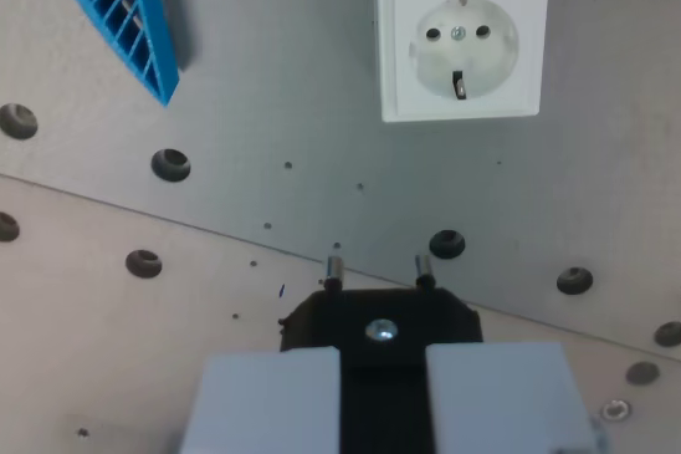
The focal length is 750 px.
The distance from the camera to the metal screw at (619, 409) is 43.3 cm.
